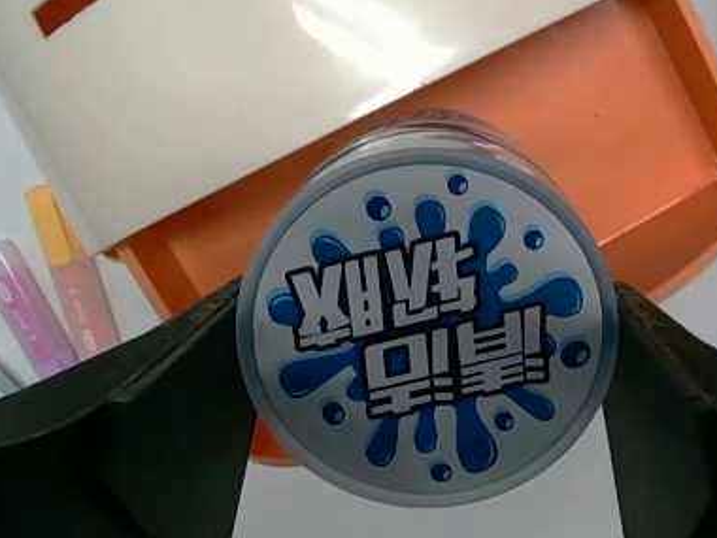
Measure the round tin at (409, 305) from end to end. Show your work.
Real size: about 6.4 cm
Edge pixels: (308, 180), (543, 469)
Size in the image = sqrt((543 - 308)^2 + (469 - 180)^2) = 372 px
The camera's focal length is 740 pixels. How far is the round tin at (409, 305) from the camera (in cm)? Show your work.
Depth = focal length * real size / size in the image = 740 * 6.4 / 372 = 12.7 cm
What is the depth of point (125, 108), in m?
0.180
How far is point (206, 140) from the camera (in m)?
0.176
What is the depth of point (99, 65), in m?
0.180
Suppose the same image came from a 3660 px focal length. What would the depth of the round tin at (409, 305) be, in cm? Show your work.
Depth = focal length * real size / size in the image = 3660 * 6.4 / 372 = 63.0 cm
